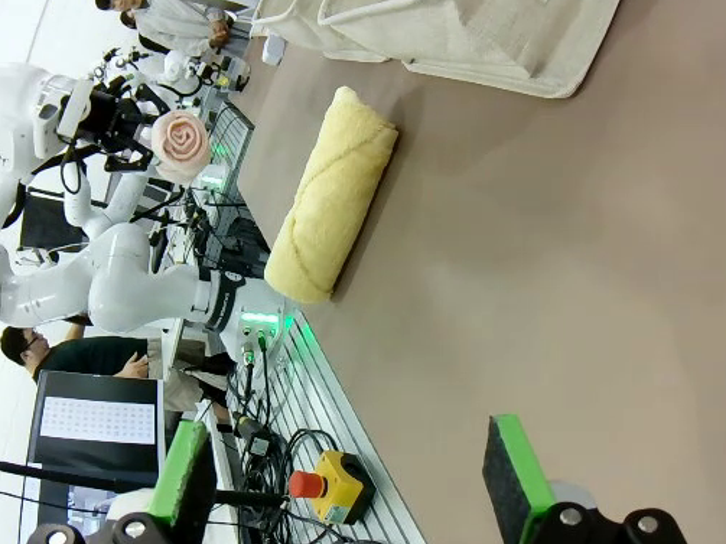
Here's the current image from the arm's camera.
Tell me if point (388, 132) is nearer to the camera than 38 inches. Write 1 for yes and 0 for no. Answer: 1
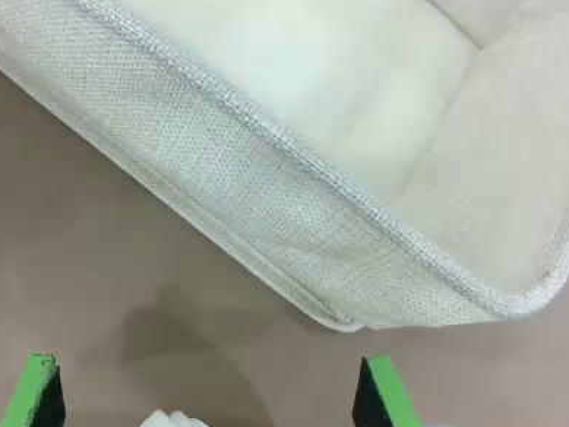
Tell me if point (271, 40) is nearer to the camera than 14 inches. Write 1 for yes and 0 for no. Answer: 1
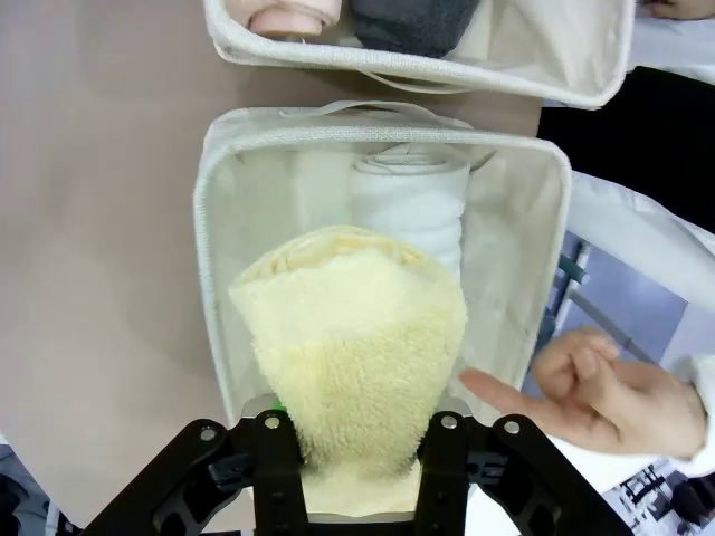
Tell me if the cream-peach towel at (293, 16) is nearer to the camera than 20 inches. Write 1 for yes and 0 for no. Answer: 1
